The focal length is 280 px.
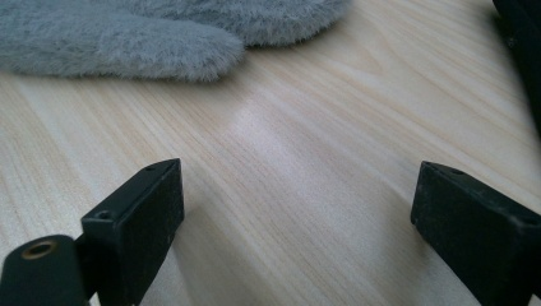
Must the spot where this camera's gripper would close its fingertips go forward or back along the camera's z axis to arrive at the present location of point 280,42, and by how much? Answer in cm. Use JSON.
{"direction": "forward", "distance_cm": 2.8}

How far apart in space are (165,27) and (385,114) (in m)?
0.105

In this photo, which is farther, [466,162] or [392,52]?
[392,52]

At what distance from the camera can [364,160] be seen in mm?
113

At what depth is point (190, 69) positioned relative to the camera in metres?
0.119

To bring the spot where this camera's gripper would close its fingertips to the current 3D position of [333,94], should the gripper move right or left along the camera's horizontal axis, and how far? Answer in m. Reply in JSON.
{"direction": "right", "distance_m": 0.021}

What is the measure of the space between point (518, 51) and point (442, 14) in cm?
4.3

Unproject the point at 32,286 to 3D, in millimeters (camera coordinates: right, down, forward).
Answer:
(-38, 22, 44)

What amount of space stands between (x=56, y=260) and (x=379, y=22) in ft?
0.561

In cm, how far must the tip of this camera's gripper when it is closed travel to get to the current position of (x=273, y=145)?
1.2

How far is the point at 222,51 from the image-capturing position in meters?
0.121

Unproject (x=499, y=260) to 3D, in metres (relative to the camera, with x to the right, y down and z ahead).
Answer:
(0.048, 0.023, 0.058)

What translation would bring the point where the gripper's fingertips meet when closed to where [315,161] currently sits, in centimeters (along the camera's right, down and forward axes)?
(1.0, -0.3, 0.1)

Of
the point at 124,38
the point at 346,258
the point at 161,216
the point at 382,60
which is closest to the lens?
the point at 161,216

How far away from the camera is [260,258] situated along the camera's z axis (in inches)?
3.75

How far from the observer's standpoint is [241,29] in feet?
0.441

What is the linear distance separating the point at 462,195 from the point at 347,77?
0.083m

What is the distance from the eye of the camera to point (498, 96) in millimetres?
129

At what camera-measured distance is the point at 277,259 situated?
3.74 inches

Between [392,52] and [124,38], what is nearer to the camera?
[124,38]

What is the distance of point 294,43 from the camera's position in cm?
14.5

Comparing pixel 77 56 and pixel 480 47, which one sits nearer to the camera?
pixel 77 56

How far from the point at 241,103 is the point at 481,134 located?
4.16 inches

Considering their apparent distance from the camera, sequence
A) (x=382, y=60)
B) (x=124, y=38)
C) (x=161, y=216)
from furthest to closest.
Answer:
(x=382, y=60)
(x=124, y=38)
(x=161, y=216)

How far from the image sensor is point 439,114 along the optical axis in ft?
0.407

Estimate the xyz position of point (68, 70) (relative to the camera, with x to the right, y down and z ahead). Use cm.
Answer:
(-9.3, -3.8, 12.7)

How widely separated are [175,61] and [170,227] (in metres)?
0.073
